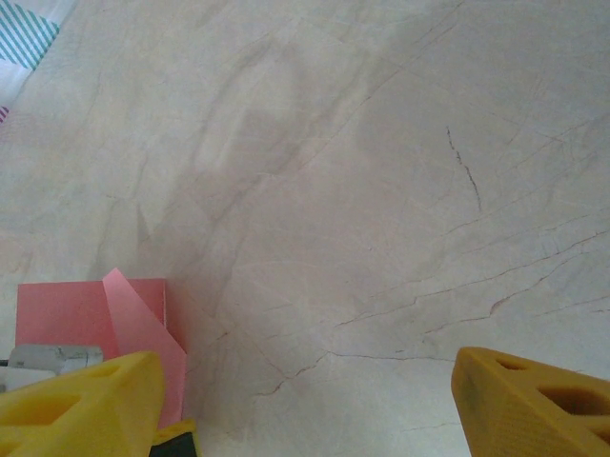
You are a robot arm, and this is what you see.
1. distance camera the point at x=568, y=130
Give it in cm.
approximately 15.8cm
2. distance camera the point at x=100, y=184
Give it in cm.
approximately 37.7cm
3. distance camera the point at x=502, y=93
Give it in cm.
approximately 17.3cm
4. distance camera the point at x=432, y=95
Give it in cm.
approximately 19.2cm
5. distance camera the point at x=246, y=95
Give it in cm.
approximately 26.7cm
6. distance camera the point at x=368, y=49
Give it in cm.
approximately 21.4cm
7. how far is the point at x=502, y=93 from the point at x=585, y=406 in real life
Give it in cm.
approximately 14.7cm
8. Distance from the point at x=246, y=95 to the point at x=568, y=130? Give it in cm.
approximately 19.6cm
